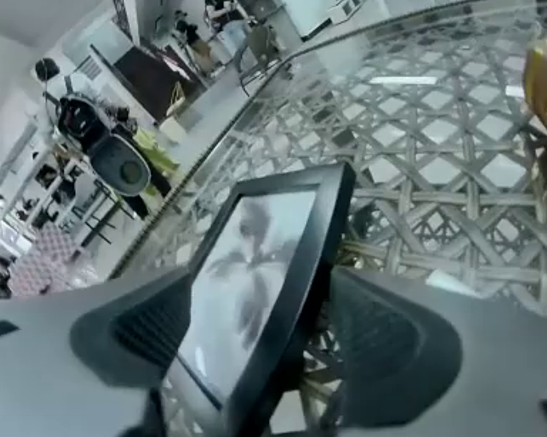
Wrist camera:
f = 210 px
From where the camera stands, is the surface at (x=373, y=194) or the surface at (x=89, y=211) closer? Answer in a sentence.

It looks like the surface at (x=373, y=194) is nearer.

From where the camera stands, is the surface at (x=341, y=256) or the surface at (x=134, y=148) closer? Answer in a sentence.

It looks like the surface at (x=341, y=256) is nearer.

From where the camera stands, is the surface at (x=445, y=111) or the surface at (x=297, y=106) closer? Answer in a sentence.

It looks like the surface at (x=445, y=111) is nearer.

Please report the distance between the lens and the surface at (x=351, y=98). Answer in a sentence.

The surface at (x=351, y=98) sits about 21.3 centimeters away.

Determine the distance from the surface at (x=341, y=256) to the surface at (x=351, y=98). Answer in a sentence.

My estimate is 18.0 centimeters.

